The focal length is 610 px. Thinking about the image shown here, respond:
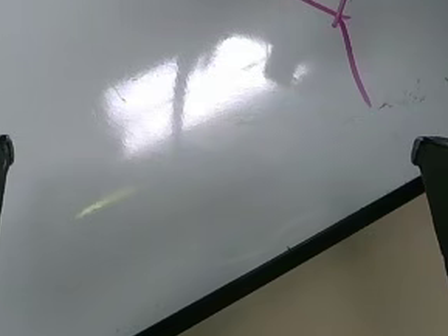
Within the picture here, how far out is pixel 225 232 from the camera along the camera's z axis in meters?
0.15

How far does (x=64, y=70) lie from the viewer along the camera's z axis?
0.14 m

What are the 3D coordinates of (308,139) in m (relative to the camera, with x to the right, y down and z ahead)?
(0.022, -0.008, 0.163)

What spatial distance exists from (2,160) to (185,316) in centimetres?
6.0

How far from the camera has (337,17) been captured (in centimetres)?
17.5

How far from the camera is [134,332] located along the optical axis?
136mm

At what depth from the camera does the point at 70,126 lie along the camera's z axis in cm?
14.3

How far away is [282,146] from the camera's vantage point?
161mm

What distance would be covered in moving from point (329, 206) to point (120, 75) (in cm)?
6.2

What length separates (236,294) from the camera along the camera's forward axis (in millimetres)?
146

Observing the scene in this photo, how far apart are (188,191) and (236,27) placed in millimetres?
47

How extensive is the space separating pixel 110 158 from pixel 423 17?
0.343 ft

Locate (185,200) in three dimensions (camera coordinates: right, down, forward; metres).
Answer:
(-0.010, 0.008, 0.149)

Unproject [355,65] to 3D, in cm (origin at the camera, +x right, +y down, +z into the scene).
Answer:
(3.7, -2.9, 17.4)

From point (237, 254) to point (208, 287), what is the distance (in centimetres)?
1.1

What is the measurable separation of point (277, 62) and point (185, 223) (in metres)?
0.05

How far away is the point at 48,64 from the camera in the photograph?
14.3 cm

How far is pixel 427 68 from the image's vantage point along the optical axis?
7.12 inches
